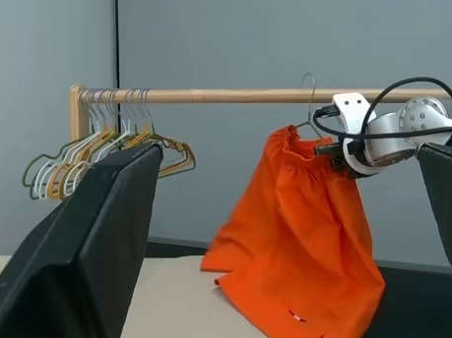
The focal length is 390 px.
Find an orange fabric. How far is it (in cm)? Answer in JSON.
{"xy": [293, 245], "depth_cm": 58.3}
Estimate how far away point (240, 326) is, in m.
0.490
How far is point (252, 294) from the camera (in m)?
0.545
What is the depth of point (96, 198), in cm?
7.0
